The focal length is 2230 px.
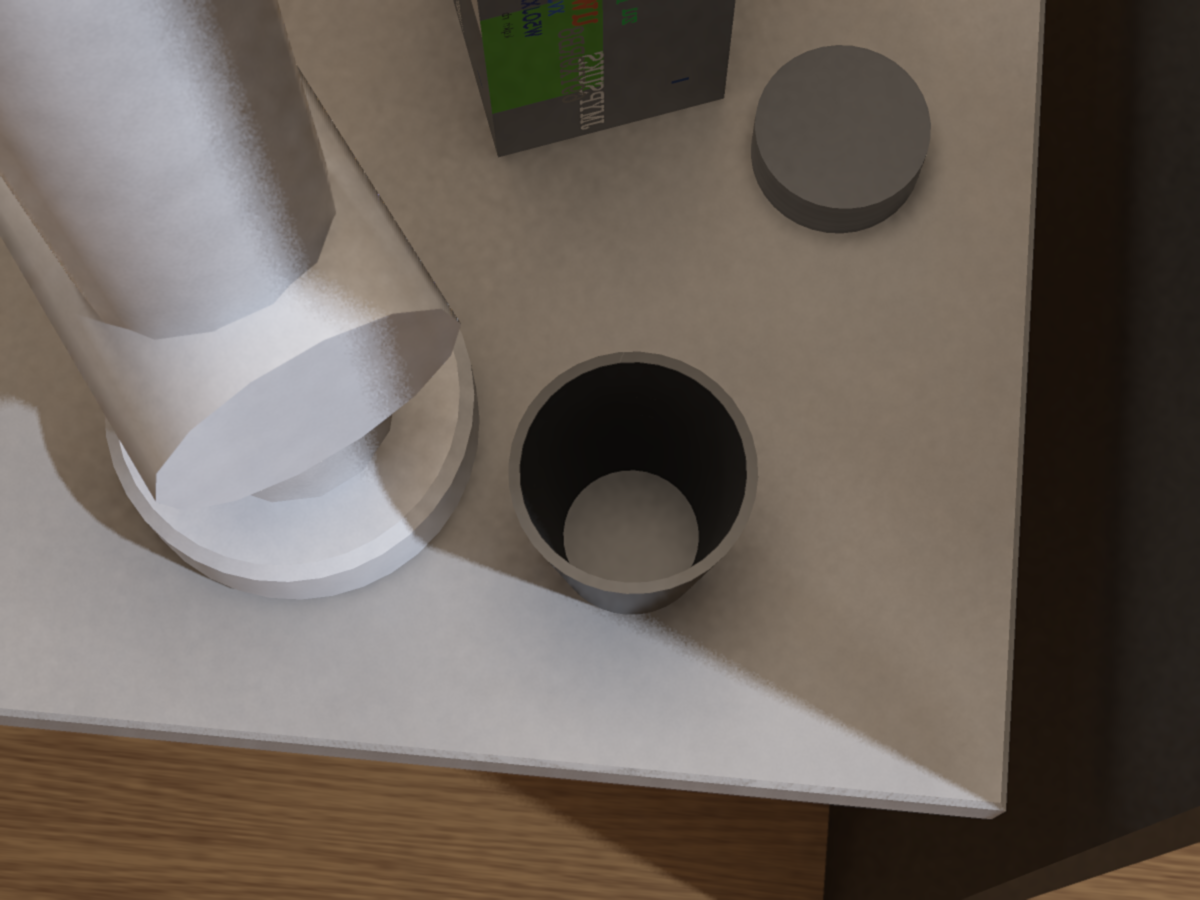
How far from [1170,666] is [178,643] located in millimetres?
292

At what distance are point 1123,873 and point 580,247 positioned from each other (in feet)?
3.134

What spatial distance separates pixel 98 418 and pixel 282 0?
0.150m

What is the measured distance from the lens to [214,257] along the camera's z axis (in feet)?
1.496

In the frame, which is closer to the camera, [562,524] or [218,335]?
[218,335]

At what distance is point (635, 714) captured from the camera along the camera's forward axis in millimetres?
666

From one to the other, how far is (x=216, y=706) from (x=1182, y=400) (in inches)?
11.58

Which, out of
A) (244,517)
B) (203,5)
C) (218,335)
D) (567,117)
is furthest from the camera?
(567,117)

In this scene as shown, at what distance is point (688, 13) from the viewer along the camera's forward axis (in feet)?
2.124

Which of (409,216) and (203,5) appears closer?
(203,5)

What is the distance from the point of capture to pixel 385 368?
533 millimetres

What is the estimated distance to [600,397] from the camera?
2.049ft

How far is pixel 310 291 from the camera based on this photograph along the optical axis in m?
0.497

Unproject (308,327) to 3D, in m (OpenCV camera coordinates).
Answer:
(-0.064, -0.027, 0.493)

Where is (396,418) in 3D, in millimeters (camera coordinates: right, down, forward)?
(-60, -9, 653)

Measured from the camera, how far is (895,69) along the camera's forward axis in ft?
2.279

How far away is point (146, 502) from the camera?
0.648m

